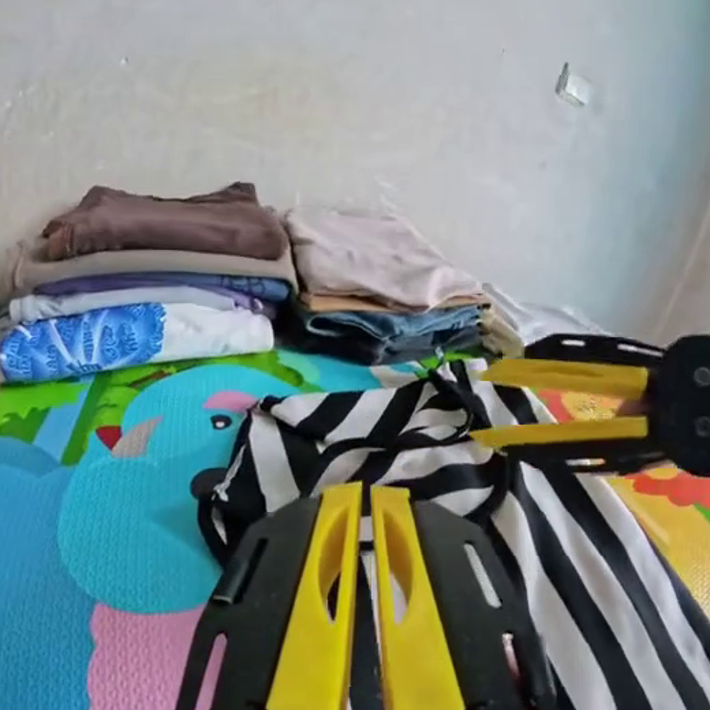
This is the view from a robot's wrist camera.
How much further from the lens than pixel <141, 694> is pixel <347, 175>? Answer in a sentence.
Behind pixel <141, 694>, at a greater camera distance, sits pixel <347, 175>, by 29.5 inches.

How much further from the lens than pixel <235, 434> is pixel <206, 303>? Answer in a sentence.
Behind pixel <235, 434>, at a greater camera distance, sits pixel <206, 303>, by 6.1 inches.

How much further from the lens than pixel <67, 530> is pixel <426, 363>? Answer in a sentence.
Behind pixel <67, 530>, at a greater camera distance, sits pixel <426, 363>, by 16.6 inches.

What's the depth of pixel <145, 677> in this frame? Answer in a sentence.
From the look of it, pixel <145, 677> is 6.4 inches from the camera.

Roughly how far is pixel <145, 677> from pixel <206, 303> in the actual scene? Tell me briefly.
Between pixel <145, 677> and pixel <206, 303>, the distance is 19.6 inches.

